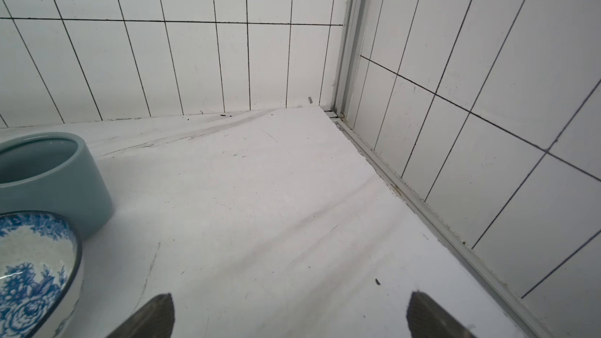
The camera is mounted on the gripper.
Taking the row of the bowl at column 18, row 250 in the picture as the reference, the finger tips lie below it.
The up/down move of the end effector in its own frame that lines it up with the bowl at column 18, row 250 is 1.9 inches down.
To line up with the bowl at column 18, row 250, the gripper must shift left.
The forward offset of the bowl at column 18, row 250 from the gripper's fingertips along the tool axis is 3.1 inches.
